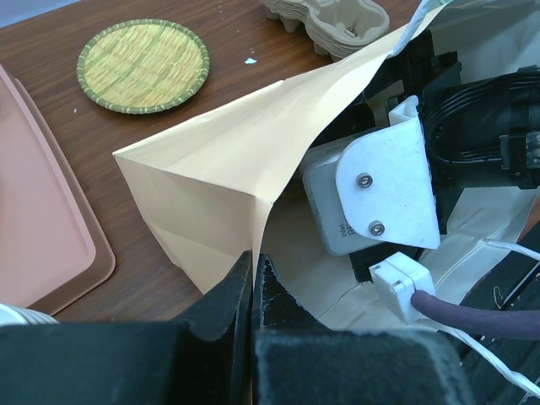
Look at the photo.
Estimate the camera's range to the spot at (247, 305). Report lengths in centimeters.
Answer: I'd say 8.9 centimeters.
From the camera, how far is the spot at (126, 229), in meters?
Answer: About 0.377 meters.
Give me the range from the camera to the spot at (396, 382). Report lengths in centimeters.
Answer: The spot at (396, 382) sits about 3.1 centimeters away.
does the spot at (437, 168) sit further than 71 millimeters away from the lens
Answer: Yes
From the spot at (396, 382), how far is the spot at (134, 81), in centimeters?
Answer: The distance is about 51.0 centimeters.
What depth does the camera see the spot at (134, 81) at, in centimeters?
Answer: Roughly 45.6 centimeters from the viewpoint.
